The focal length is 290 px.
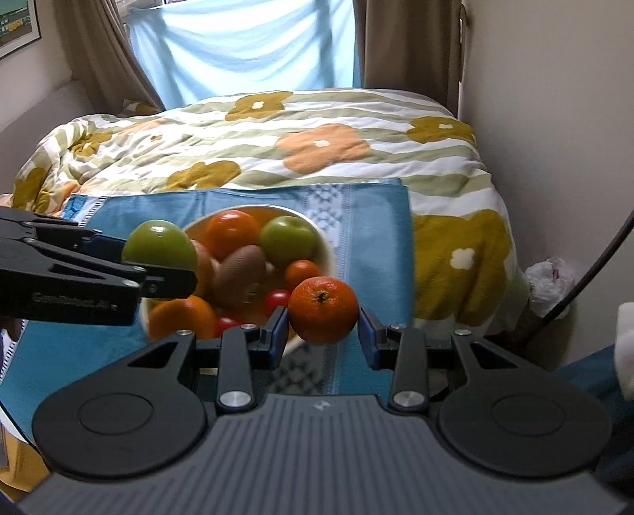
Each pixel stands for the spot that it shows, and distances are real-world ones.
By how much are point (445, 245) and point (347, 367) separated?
1.328 feet

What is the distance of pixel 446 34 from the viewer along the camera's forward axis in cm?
102.3

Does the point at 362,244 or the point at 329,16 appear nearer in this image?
the point at 362,244

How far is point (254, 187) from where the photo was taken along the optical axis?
761 mm

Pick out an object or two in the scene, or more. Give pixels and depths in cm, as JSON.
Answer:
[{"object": "mandarin", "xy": [323, 309], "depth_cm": 13.2}, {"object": "pale blue curtain", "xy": [238, 48], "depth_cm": 132.4}, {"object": "white bag", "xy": [551, 277], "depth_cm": 56.2}, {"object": "bowl", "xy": [317, 234], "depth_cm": 29.9}, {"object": "flowered quilt", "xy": [277, 139], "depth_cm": 91.8}]

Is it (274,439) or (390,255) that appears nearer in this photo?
(274,439)

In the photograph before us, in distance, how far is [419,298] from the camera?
0.511m

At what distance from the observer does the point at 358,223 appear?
0.351m

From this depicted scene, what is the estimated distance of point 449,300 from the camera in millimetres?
504

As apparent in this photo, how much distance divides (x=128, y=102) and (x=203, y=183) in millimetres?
1343

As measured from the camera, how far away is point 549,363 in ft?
1.810

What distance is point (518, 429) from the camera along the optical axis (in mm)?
39

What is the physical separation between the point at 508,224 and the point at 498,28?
0.756 meters

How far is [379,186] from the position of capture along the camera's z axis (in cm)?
39.4

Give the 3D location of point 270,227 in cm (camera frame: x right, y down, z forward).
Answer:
(-5.0, -1.6, 29.0)

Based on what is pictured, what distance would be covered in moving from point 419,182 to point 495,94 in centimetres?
59.1

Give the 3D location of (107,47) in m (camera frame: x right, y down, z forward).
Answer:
(-1.274, -1.173, 1.122)

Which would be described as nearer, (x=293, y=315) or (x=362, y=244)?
(x=293, y=315)
